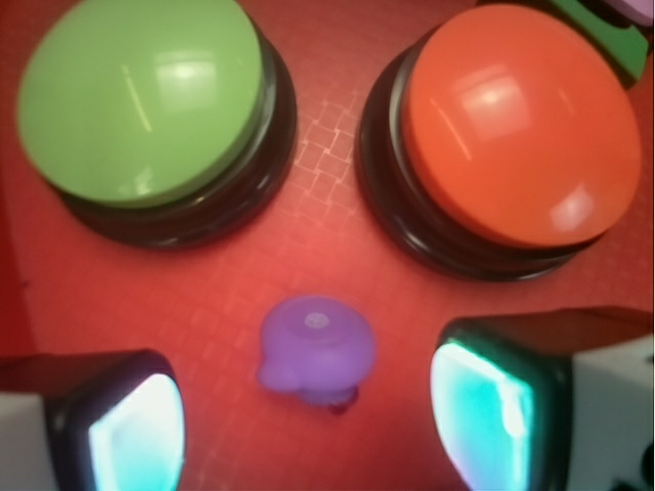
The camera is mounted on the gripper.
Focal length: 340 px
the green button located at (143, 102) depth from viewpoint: 8.4 centimetres
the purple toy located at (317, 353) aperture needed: 3.0 centimetres
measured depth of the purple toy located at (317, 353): 8.2 centimetres
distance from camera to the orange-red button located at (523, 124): 8.2 centimetres
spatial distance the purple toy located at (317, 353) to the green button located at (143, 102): 7.7 centimetres
